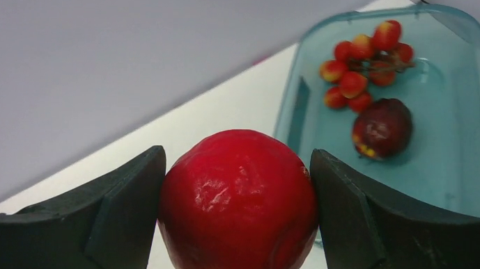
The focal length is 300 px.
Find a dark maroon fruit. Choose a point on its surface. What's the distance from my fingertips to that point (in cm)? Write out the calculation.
Where the fingertips would meet: at (237, 154), depth ≈ 14.9 cm
Dark maroon fruit: at (382, 128), depth ≈ 38.3 cm
Forward = object depth - fingertip depth = 38.3 - 14.9 = 23.4 cm
Right of the fingertips ≈ 18.0 cm
Down from the fingertips ≈ -0.4 cm
Distance = √(forward² + right² + down²) = √(23.4² + 18.0² + (-0.4)²) = 29.5 cm
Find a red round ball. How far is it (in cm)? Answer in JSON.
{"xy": [237, 205], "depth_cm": 10.5}
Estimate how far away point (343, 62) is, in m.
0.461
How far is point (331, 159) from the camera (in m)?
0.124
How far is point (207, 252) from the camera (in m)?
0.106
